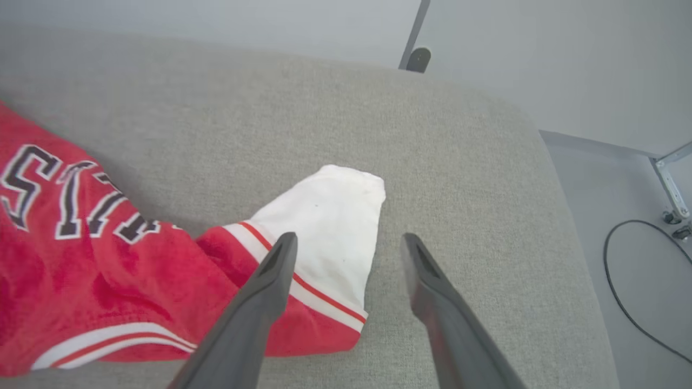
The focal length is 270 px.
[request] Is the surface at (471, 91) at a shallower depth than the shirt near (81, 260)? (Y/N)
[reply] N
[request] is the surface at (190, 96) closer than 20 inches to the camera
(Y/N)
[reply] Y
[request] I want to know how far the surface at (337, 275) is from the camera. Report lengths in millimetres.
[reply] 198 millimetres
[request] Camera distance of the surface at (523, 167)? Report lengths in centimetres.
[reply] 30.6 centimetres
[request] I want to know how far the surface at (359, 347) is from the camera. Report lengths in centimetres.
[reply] 19.2 centimetres
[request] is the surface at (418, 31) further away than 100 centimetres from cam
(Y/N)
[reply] N
